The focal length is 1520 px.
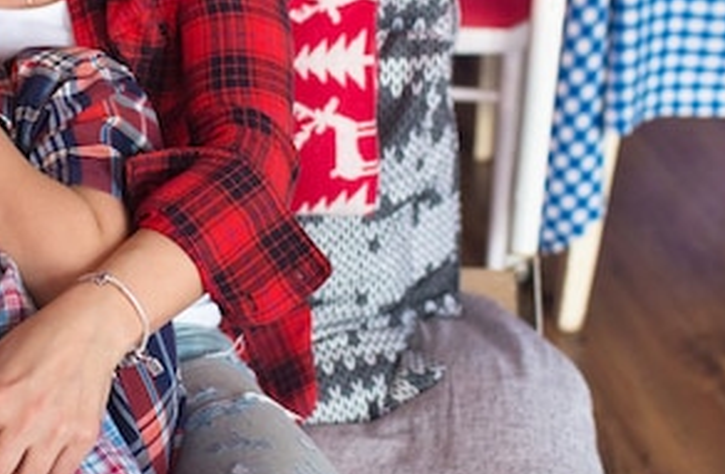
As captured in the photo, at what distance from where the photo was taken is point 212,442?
1.31 m

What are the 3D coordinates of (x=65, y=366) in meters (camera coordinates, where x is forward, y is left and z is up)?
(1.15, 0.23, -0.10)

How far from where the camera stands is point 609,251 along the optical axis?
272 cm

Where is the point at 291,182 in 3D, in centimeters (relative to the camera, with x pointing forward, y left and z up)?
(144, 7, 5)

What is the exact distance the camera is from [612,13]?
7.48ft

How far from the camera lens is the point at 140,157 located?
133 centimetres

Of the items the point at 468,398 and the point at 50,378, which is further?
the point at 468,398

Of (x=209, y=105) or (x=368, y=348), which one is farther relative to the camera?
(x=368, y=348)

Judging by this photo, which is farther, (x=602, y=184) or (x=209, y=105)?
(x=602, y=184)

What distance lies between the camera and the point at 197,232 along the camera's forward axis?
129 centimetres

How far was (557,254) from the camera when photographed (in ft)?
8.76

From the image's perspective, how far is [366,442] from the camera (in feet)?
5.46

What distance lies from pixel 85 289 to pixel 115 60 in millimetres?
313

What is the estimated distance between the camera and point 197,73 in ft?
4.64

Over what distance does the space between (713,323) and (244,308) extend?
4.45 ft

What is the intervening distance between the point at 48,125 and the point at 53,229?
12 centimetres

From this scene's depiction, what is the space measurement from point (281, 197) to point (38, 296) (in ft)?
0.81

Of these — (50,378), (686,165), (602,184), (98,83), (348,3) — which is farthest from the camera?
(686,165)

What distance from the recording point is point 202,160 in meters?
1.33

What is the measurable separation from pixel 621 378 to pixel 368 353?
0.81m

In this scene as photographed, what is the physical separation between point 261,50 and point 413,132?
0.37 m

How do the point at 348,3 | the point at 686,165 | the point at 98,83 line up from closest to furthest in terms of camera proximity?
1. the point at 98,83
2. the point at 348,3
3. the point at 686,165

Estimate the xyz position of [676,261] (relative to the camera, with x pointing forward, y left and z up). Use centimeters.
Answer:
(269, -53, -4)
